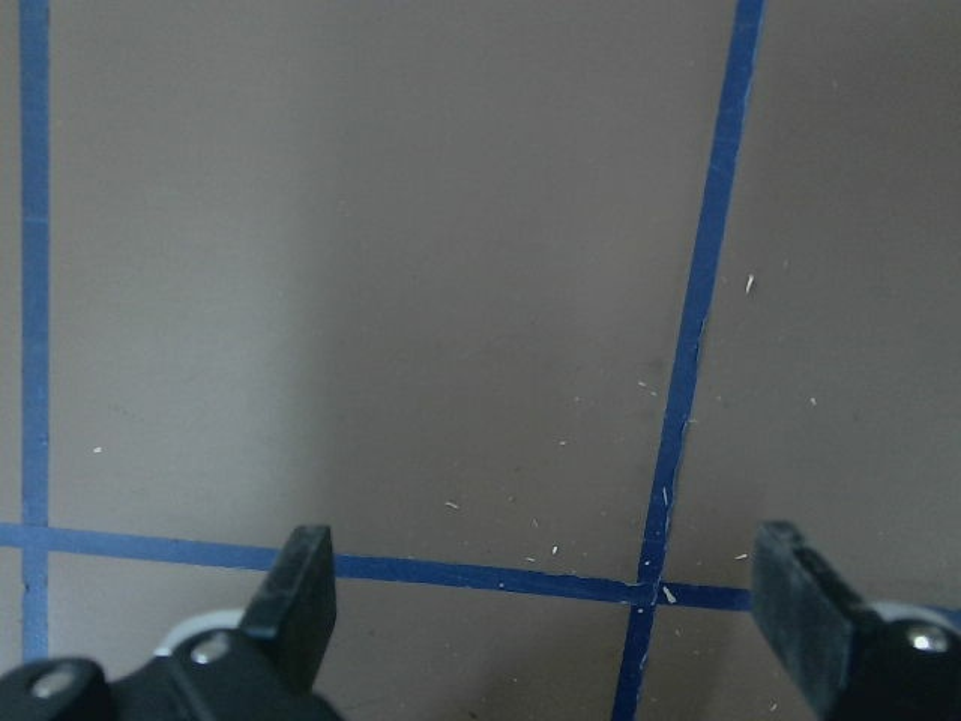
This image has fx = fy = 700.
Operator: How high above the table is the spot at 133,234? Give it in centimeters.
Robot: 0.0
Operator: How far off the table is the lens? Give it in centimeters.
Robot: 25.7
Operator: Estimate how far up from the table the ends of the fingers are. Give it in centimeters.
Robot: 10.8
